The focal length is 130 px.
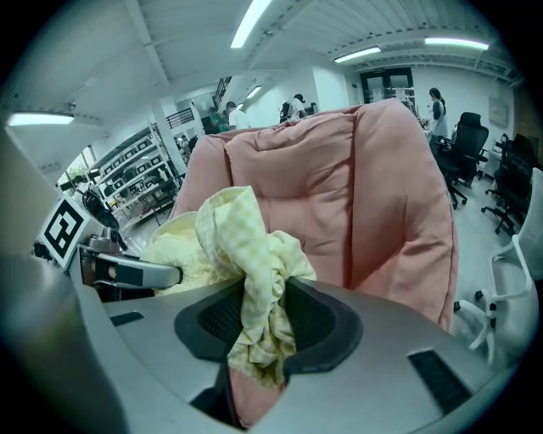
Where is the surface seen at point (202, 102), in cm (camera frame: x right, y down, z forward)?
(-214.2, -352.5, 298.5)

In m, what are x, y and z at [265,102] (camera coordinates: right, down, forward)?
(-0.153, -3.917, 3.650)

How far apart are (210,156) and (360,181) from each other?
16.27 inches

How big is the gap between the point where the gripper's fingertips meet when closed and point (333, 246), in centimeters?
22.4

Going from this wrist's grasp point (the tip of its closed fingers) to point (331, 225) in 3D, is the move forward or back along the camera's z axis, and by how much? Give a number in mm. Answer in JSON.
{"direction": "forward", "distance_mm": 169}

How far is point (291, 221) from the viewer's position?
0.335 metres

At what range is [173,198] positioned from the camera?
7.581ft

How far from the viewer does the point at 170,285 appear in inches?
4.56

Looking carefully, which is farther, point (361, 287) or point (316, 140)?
point (316, 140)

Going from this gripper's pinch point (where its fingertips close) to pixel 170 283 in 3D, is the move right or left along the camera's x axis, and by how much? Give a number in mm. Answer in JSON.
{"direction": "left", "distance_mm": 109}

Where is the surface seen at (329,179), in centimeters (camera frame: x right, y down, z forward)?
(13.8, -8.0, 27.7)

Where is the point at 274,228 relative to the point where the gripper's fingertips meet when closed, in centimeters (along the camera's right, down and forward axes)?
(1.8, -1.2, 24.7)

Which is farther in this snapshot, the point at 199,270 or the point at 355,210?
the point at 355,210

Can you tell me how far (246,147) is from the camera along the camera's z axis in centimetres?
32.5

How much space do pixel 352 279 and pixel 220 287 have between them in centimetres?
29.2

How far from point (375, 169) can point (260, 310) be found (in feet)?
0.938

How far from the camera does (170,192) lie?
2269 millimetres

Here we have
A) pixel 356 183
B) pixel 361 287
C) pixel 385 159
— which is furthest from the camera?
pixel 356 183

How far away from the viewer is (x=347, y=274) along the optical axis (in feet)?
0.829

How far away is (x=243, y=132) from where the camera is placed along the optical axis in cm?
35.5

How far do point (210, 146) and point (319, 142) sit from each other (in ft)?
1.086

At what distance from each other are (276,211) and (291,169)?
0.396 feet

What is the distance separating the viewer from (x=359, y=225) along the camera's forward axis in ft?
0.772

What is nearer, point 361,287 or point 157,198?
point 361,287

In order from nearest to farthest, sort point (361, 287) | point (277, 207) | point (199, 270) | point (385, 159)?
point (199, 270)
point (385, 159)
point (361, 287)
point (277, 207)

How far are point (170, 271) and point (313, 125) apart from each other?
37.9 cm

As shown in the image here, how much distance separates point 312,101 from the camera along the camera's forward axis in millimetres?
2589
